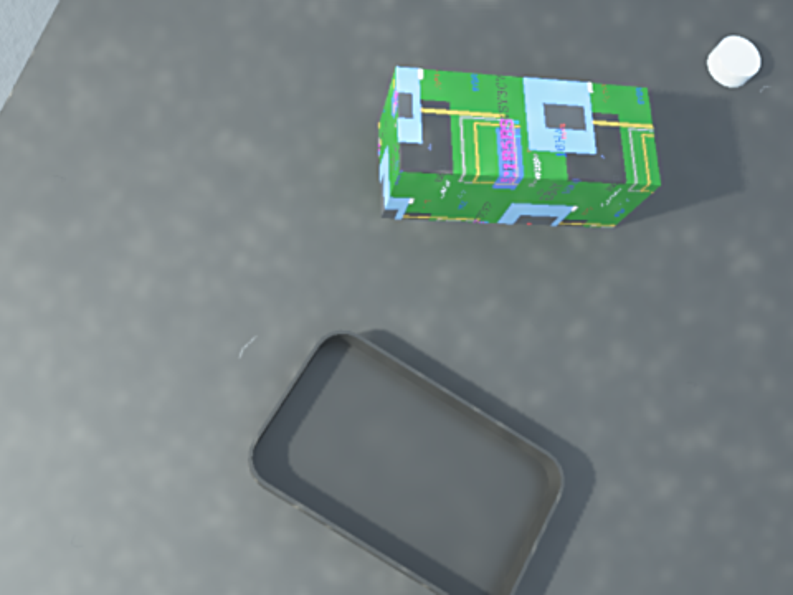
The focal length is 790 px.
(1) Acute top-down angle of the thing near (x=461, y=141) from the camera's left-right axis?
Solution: ~2 deg.
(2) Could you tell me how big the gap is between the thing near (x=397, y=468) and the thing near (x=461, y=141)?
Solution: ~6.8 centimetres.
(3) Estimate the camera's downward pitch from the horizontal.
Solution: ~70 deg.
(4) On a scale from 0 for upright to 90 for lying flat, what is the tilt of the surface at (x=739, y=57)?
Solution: ~90 deg.
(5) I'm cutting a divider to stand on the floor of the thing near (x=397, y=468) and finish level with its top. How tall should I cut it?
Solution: ~1.6 centimetres.
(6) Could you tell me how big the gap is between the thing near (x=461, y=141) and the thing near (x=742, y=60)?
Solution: ~9.3 centimetres.
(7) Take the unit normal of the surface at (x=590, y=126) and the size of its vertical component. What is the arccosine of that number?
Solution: ~0 deg.
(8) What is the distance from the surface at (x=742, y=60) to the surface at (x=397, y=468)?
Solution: ~32.0 centimetres.
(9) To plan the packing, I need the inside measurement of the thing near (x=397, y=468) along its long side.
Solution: ~13.1 centimetres.
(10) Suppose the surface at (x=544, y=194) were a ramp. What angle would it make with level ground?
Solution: ~90 deg.
